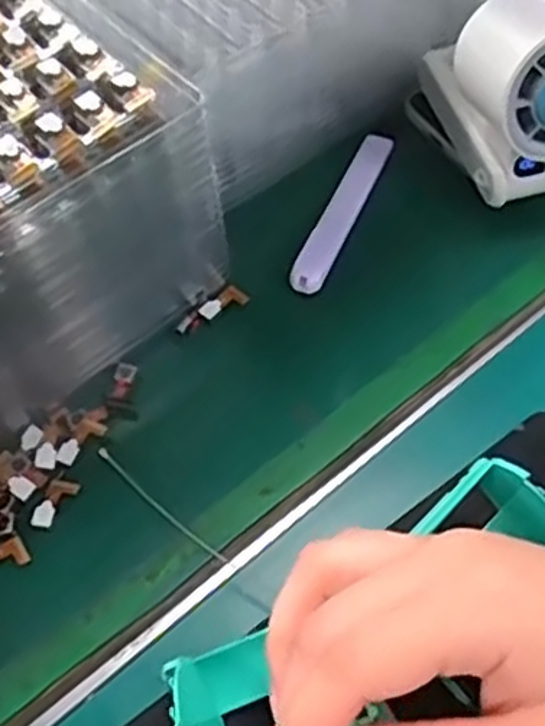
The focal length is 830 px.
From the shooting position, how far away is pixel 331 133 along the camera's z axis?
46.8 centimetres

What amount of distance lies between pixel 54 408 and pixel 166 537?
0.078 metres

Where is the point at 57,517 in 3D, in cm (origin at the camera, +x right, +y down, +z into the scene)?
(-8.9, 6.3, 34.4)

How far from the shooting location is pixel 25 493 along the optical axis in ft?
1.142

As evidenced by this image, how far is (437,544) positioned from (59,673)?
0.555 ft

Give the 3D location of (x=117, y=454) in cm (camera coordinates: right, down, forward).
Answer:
(-6.6, 3.9, 35.8)

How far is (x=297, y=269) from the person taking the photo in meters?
0.400

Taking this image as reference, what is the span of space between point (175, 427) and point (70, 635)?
9.6 cm

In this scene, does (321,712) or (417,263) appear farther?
(417,263)

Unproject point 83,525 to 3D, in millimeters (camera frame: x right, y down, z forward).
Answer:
(-78, 67, 344)

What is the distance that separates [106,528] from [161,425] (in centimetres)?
5.1

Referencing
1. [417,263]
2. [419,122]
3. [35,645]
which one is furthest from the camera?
[419,122]

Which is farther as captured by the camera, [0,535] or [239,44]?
[239,44]

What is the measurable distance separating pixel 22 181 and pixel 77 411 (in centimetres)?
10.7

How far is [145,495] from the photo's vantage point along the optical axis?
1.143 feet

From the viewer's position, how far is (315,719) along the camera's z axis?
7.89 inches

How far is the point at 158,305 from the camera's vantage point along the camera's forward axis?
39.2 cm

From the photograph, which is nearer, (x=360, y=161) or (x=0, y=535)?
(x=0, y=535)

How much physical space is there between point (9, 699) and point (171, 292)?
0.185 meters

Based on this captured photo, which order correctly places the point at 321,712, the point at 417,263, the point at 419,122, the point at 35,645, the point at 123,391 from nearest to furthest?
the point at 321,712
the point at 35,645
the point at 123,391
the point at 417,263
the point at 419,122

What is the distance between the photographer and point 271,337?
394mm

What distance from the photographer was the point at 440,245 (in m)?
0.421

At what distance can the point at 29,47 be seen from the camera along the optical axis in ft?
1.094
